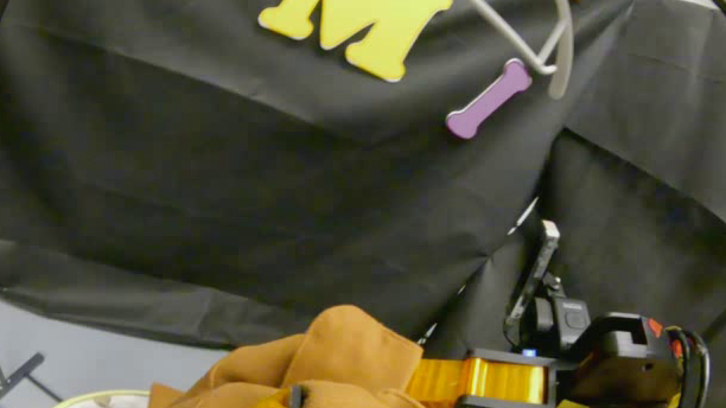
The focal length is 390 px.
Measured from the camera, the point at (61,87) is 51.7 cm away.
distance from the point at (282,206) to the point at (541,101) is roughly 69.1 cm
The depth at the point at (349,96) is 72.3 cm.
Between the point at (349,96) and the point at (365,163), the distance is 17.6 cm.
The distance of the point at (533,48) from the point at (61,87) is about 103.2 cm.
Seen from the camera, the point at (541,101) lies at a depth of 84.3 cm.
The point at (533,48) has a depth from the camera of 79.2 cm.
